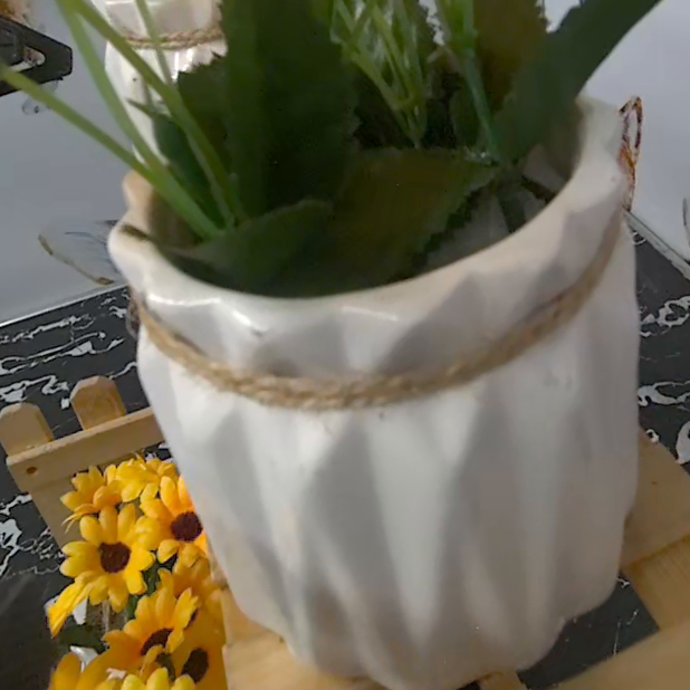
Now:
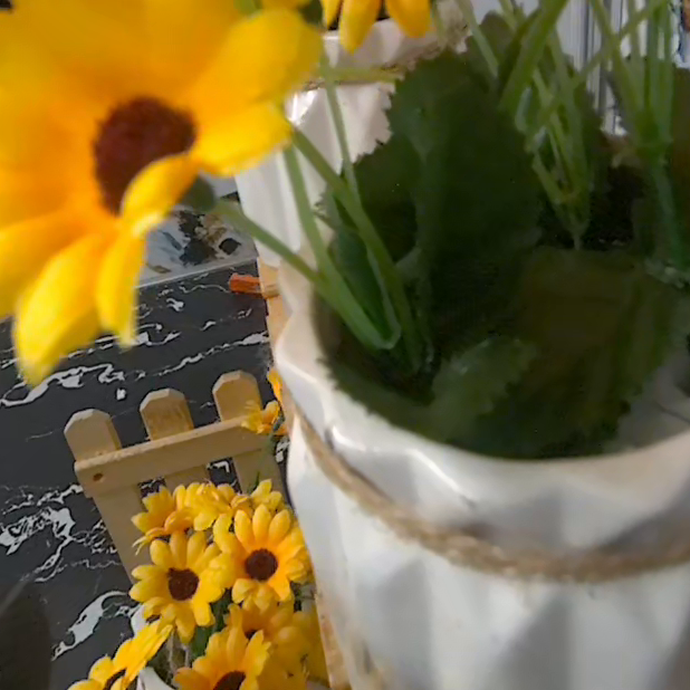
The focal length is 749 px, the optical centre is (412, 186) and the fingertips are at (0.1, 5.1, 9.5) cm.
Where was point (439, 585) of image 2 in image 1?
[255, 430]
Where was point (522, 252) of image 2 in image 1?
[344, 142]
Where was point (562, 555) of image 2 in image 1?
[349, 380]
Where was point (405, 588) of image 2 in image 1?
[230, 441]
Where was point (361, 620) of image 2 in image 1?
[197, 476]
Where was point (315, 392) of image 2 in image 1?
[138, 265]
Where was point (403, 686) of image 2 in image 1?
[246, 545]
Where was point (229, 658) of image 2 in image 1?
[158, 617]
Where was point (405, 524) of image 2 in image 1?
[220, 375]
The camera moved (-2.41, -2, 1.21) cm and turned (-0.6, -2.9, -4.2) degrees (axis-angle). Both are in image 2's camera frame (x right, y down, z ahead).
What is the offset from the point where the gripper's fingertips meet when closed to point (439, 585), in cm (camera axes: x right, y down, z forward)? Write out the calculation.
In image 1: (255, 430)
Lens distortion: small
Corrected for the turn = (255, 430) rotated by (0.6, 2.9, 4.2) degrees = (278, 408)
Disparity in y = 408 - 585 = -177 px
Pixels from centre = 408 - 186 = 222 px
Depth = (focal length × move down - pixels from centre × move ahead) / disparity = (749 × (-2) - 222 × 1.21) / (-177) = (-1498 - 268.62) / (-177) = -1766.62 / (-177) = 10.0 cm
Right of the camera ≈ 0.4 cm
Down from the camera ≈ 5.0 cm
Offset = (right, down, depth) - fingertips = (0.4, 5.0, 10.0) - (0.1, 5.1, 9.5) = (0.3, -0.1, 0.5) cm
Would the fingertips close on that exact spot? yes
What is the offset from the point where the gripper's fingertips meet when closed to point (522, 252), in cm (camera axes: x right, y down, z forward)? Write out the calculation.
In image 1: (344, 142)
Lens distortion: small
Corrected for the turn = (344, 142) rotated by (0.6, 2.9, 4.2) degrees = (386, 131)
Disparity in x = 386 - 522 = -136 px
Pixels from centre = 386 - 412 = -26 px
Depth = (focal length × move right - pixels from centre × move ahead) / disparity = (749 × (-2.41) - (-26) × 1.21) / (-136) = (-1805.09 - (-31.46)) / (-136) = -1773.63 / (-136) = 13.0 cm
Right of the camera = (x - centre x) × depth / focal length = (522 - 412) × 13.0 / 749 = 1.9 cm
Down from the camera = (y - centre y) × depth / focal length = (252 - 186) × 13.0 / 749 = 1.1 cm
Offset = (right, down, depth) - fingertips = (1.9, 1.1, 13.0) - (0.1, 5.1, 9.5) = (1.8, -4.0, 3.5) cm
Would the fingertips close on that exact spot? no
